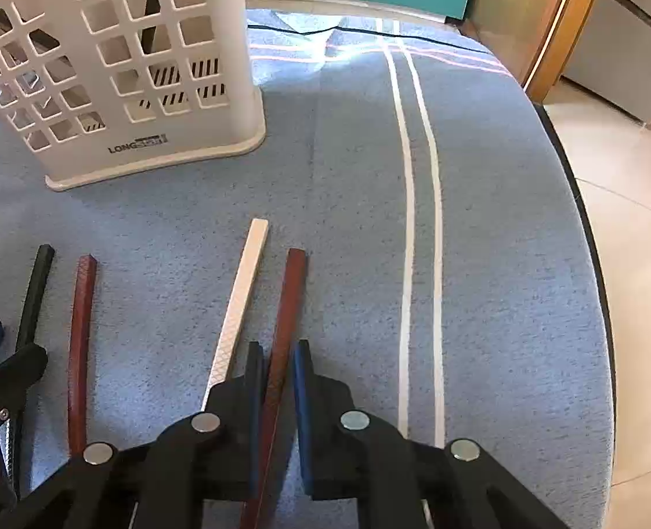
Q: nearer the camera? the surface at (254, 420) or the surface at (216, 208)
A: surface at (254, 420)
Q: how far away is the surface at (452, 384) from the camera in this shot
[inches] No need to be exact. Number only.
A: 5
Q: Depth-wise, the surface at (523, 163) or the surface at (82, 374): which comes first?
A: surface at (82, 374)
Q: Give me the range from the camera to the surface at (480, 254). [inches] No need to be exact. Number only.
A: 6
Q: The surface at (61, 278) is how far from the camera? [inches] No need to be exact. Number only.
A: 5
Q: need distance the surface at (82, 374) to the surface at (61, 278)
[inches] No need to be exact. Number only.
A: 2
